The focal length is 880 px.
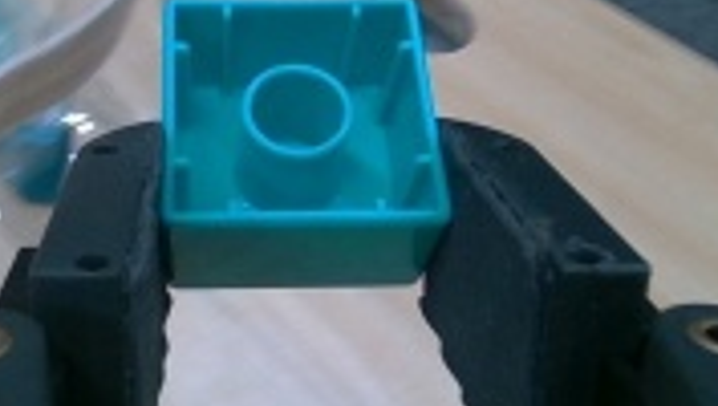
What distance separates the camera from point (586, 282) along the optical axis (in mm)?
74

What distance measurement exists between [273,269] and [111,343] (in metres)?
0.028

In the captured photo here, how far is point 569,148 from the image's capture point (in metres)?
0.381

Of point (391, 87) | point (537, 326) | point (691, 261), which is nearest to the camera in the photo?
point (537, 326)

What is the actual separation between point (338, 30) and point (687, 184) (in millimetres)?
315

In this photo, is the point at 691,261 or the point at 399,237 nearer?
the point at 399,237

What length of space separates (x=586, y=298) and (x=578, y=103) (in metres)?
0.337

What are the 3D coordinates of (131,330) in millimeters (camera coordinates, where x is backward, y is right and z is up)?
(-71, -19, -10)

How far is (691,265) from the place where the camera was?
0.355 m

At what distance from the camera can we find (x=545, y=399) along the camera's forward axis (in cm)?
7.8

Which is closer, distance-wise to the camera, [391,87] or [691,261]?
[391,87]

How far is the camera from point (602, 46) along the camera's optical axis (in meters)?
0.429

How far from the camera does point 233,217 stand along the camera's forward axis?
8.7 centimetres

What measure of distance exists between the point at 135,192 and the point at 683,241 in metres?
0.315

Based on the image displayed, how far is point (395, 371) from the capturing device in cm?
29.4

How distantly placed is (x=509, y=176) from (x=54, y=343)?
0.147ft

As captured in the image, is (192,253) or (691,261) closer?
(192,253)

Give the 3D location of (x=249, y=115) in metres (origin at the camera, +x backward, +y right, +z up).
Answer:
(-0.091, -0.012, 0.009)

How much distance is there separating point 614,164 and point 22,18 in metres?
0.252

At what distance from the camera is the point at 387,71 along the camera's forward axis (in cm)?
10.3

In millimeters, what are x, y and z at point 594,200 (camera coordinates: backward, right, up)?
(-365, 90, 2)

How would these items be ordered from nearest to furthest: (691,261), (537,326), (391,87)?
(537,326) < (391,87) < (691,261)

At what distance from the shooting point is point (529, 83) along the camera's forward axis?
1.313 feet
